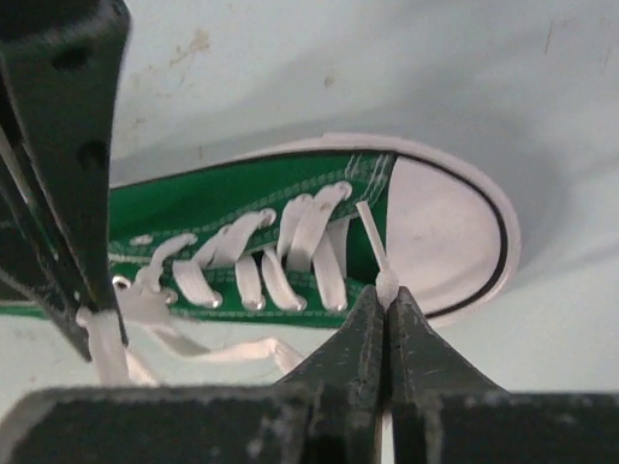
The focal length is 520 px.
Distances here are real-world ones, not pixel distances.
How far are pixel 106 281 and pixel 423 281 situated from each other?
4.81 inches

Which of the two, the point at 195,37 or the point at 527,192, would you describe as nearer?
the point at 527,192

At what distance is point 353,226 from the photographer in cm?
21.6

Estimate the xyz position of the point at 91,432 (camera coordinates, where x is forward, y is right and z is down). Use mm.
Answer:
(36, -14, 13)

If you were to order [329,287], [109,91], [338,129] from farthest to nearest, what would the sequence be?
[338,129], [329,287], [109,91]

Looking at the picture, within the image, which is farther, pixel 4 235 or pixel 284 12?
pixel 284 12

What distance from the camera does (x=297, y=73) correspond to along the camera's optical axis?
0.265m

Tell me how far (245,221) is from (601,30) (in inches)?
7.28

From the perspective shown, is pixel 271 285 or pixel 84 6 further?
pixel 271 285

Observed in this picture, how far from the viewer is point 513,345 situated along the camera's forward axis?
24.8cm

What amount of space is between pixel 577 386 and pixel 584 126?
128 millimetres

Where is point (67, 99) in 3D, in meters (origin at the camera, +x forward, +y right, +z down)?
(0.105, -0.045, -0.025)

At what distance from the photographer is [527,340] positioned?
0.246 meters

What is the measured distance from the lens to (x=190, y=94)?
0.281 meters

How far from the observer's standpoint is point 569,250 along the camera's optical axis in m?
0.237

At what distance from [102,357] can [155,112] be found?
161 mm

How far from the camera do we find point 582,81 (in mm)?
228

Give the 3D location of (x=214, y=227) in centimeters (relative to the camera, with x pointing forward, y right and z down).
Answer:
(22.4, -3.8, -0.2)

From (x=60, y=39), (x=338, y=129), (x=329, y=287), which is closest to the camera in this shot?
(x=60, y=39)

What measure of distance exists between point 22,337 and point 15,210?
23.0 cm

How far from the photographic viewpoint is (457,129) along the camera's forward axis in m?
0.246

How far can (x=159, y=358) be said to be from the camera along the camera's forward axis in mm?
298

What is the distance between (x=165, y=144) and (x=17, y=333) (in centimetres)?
14.2
